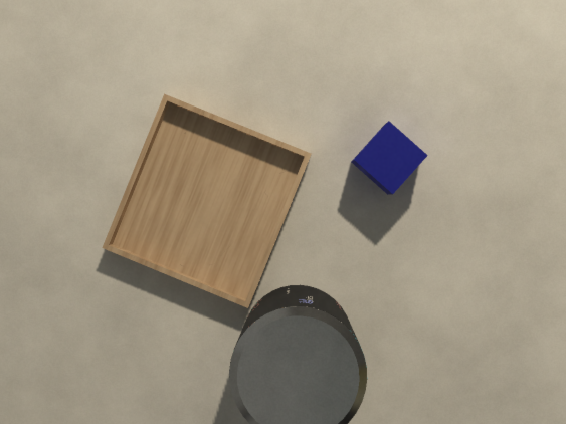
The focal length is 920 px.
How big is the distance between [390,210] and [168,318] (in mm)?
150

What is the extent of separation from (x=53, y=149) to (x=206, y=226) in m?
0.106

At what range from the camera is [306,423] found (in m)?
0.436

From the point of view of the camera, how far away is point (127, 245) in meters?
0.556

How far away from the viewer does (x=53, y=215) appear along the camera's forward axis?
22.01 inches

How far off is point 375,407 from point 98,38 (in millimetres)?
281

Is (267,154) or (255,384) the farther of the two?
(267,154)

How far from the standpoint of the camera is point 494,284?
1.824 ft

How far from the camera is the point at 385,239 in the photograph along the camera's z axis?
556 mm

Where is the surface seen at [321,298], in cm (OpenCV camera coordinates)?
(2.1, 4.7, 49.7)

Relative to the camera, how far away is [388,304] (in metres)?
0.557

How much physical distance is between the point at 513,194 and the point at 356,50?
5.04 inches

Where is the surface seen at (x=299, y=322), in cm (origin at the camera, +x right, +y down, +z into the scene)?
(0.8, 5.2, 43.6)

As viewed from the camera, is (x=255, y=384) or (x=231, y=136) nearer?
(x=255, y=384)

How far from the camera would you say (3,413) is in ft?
1.840

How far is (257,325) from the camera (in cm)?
43.8
